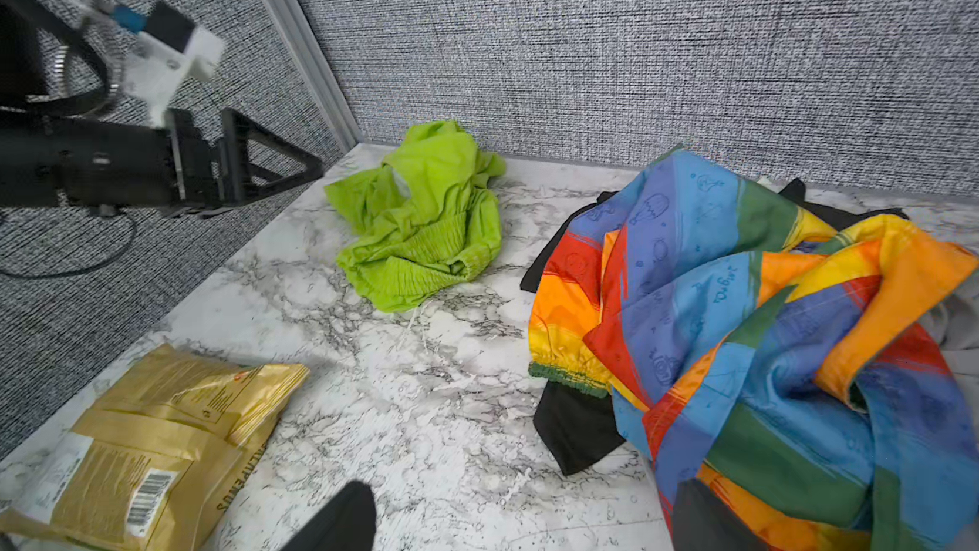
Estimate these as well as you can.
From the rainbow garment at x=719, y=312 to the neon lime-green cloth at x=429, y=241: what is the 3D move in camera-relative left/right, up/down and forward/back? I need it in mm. left by 259 millimeters, then up by 67 millimeters, then forward by 214 millimeters
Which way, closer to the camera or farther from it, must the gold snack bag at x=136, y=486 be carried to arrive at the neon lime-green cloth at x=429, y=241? farther
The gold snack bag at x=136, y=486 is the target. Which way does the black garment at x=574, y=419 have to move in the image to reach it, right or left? left
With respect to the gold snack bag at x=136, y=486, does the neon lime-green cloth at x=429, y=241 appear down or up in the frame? up
